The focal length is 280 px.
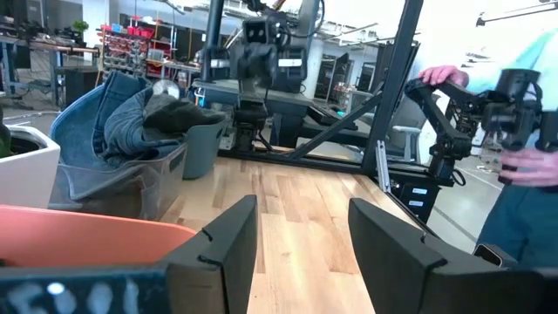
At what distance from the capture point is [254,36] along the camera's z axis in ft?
1.702

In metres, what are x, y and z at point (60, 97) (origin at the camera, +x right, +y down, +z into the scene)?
(-2.277, -0.643, 2.879)

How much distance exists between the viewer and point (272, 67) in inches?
19.37

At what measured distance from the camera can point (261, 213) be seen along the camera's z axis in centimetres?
49.5

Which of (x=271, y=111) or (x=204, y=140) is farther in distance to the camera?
(x=271, y=111)

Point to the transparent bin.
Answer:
[123,187]

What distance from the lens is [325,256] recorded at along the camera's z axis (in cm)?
40.6

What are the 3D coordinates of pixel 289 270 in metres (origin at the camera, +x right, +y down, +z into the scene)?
(0.010, 0.145, 0.367)

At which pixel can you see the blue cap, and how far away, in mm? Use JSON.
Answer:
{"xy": [100, 123], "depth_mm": 389}

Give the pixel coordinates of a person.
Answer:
(527, 201)

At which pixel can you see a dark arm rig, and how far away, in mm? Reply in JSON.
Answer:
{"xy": [453, 131], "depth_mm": 742}

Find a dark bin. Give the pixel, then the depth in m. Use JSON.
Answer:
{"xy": [207, 144], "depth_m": 0.550}

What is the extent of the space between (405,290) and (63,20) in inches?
173.45

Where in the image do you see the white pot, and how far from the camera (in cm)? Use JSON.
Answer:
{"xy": [22, 170], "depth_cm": 28.5}

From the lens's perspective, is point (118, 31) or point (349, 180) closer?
point (349, 180)

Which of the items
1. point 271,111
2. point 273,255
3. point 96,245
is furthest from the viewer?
point 271,111

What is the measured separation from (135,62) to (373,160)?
343.8cm

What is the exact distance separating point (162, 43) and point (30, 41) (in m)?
1.367

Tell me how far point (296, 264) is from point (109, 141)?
0.303m

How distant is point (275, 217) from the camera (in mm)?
486

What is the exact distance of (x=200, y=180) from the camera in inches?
22.65

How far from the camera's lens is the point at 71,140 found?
0.383 meters

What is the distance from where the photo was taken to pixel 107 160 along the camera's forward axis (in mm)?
400
